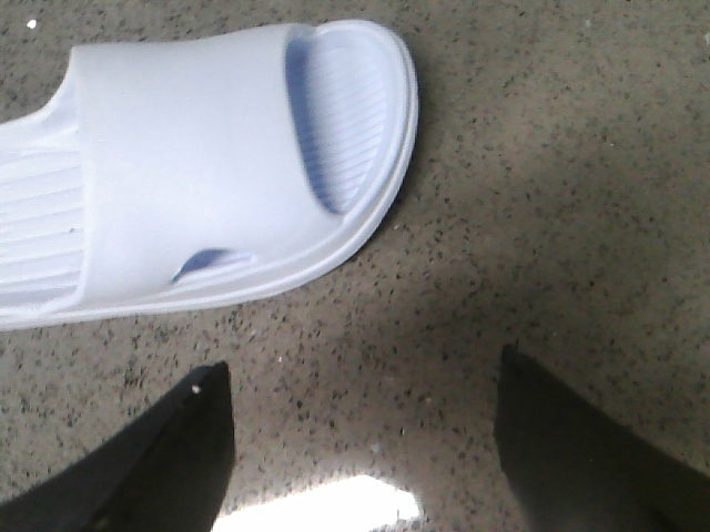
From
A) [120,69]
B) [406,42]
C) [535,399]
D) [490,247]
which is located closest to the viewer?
[535,399]

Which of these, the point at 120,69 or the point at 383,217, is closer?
the point at 120,69

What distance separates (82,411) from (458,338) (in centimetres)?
16.2

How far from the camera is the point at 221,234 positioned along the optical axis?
204 mm

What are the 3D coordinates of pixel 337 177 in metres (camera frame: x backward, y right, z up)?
(-0.217, -0.005, 0.030)

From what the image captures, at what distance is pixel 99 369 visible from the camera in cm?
23.9

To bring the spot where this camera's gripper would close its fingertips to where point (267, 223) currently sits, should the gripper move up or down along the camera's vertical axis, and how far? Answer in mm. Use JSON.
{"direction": "up", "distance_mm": 43}

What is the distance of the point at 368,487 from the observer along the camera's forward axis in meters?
0.211

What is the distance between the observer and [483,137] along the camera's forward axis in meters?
0.237

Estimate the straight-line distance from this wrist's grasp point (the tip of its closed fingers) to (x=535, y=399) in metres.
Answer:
0.037

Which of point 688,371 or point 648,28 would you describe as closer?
point 688,371

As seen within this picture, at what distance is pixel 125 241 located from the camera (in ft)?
0.643

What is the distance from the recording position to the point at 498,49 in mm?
245

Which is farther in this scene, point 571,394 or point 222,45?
point 222,45

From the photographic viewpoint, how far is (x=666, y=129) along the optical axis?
226 mm

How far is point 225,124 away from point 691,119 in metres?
0.187

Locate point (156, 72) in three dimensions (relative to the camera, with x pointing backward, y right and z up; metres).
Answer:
(-0.203, -0.072, 0.067)

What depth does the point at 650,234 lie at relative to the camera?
217 mm

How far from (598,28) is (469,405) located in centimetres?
17.1

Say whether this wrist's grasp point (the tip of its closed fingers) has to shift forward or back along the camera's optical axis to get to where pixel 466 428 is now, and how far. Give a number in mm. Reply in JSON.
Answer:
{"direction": "forward", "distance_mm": 94}

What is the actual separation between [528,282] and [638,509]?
6.38 inches

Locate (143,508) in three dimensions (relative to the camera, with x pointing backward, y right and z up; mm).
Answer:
(-74, -28, -34)

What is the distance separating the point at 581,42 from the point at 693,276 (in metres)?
0.109

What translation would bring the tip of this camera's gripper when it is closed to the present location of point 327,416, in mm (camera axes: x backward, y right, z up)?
(-103, -12, -33)

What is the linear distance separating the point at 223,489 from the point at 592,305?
0.161 m

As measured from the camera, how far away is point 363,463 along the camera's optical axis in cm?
21.3

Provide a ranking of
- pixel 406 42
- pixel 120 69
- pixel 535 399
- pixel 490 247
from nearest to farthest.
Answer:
pixel 535 399, pixel 120 69, pixel 490 247, pixel 406 42
